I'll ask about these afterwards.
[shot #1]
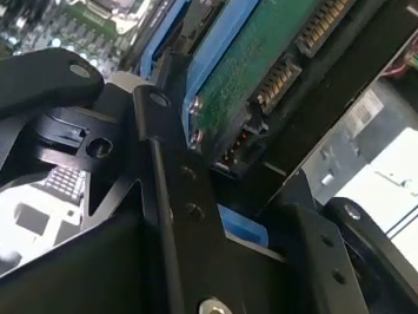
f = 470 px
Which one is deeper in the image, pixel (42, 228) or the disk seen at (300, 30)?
pixel (42, 228)
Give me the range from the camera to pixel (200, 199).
about 88 millimetres
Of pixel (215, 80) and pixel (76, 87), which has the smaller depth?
pixel (76, 87)
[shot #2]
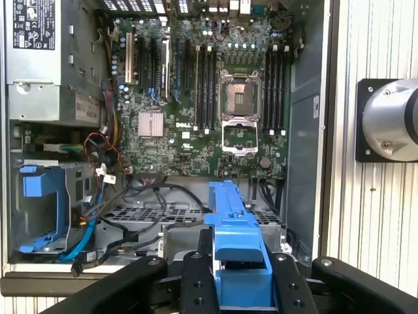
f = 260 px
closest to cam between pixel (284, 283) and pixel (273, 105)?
pixel (284, 283)
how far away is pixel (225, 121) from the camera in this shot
about 463 millimetres
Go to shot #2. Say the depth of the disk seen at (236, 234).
about 110 millimetres
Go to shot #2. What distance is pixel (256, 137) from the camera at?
about 474 millimetres
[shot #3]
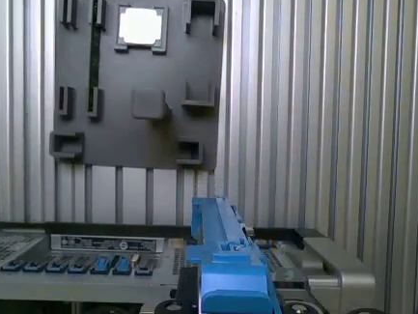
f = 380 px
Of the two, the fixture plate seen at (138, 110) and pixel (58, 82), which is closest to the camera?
the fixture plate seen at (138, 110)
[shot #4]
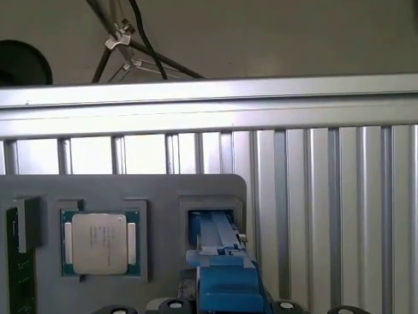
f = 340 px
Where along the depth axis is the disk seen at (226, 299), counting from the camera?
about 107 millimetres
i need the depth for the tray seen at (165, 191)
about 238 millimetres
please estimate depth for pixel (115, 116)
about 244 millimetres
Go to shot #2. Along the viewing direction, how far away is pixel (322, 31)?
about 331 millimetres
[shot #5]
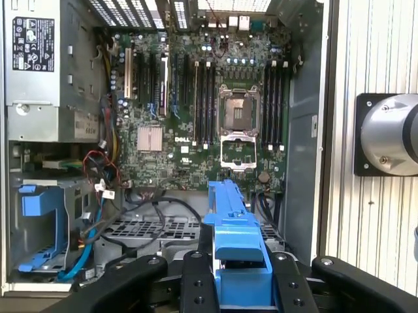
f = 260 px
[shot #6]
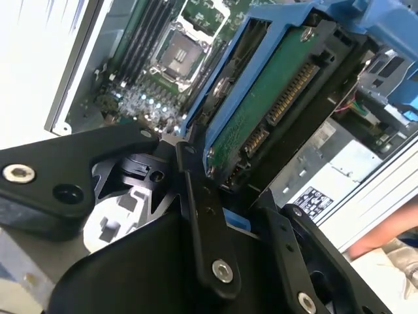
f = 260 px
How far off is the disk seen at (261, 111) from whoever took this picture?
about 105 millimetres
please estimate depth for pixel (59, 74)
about 316 millimetres
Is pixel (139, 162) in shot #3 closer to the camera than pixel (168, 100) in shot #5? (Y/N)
N
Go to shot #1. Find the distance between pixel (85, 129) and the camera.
about 105 millimetres
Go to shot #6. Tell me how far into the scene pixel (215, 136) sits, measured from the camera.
about 132 millimetres
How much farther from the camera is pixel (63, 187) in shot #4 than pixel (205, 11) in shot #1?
79 millimetres
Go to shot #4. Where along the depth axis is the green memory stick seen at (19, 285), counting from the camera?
about 213 millimetres
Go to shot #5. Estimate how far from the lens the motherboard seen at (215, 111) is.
about 467 millimetres
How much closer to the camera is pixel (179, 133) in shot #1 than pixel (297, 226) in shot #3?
391 millimetres
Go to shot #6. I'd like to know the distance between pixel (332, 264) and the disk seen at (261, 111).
about 64 millimetres
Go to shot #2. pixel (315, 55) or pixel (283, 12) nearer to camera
pixel (315, 55)
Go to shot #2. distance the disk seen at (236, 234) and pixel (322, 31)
about 327 millimetres
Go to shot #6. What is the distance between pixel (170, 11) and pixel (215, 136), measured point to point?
about 342 millimetres
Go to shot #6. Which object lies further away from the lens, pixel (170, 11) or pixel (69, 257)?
pixel (170, 11)
